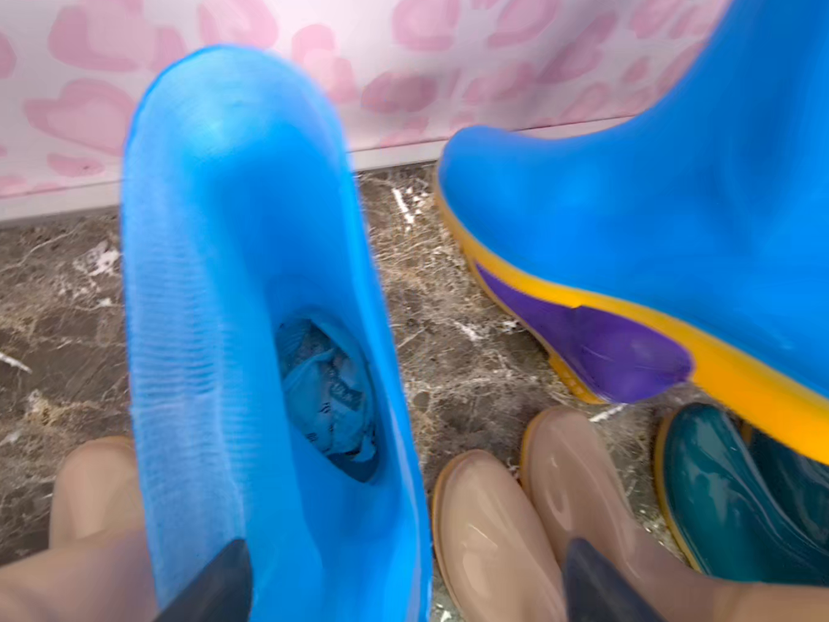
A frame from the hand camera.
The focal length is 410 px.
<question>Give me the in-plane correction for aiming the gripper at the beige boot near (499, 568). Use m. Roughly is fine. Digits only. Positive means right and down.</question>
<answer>[+0.07, +0.20]</answer>
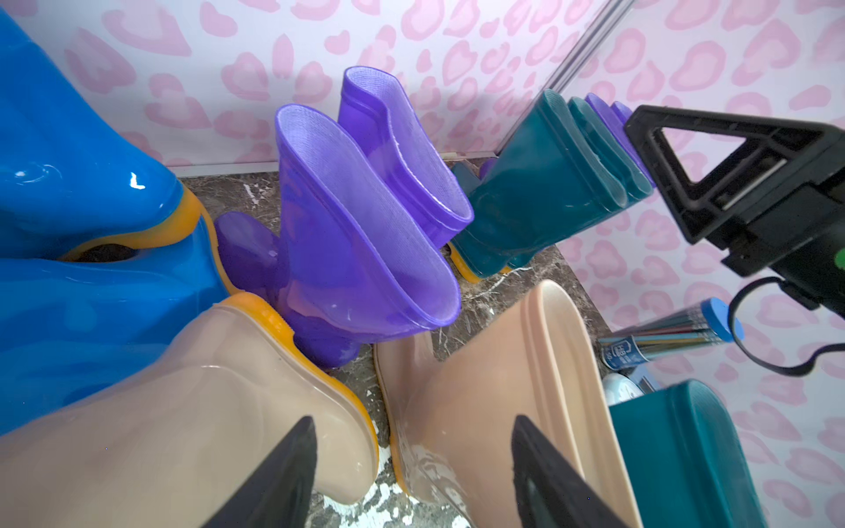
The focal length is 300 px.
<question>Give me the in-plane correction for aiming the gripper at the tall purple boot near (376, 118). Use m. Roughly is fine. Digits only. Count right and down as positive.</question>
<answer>[-0.03, -0.08]</answer>
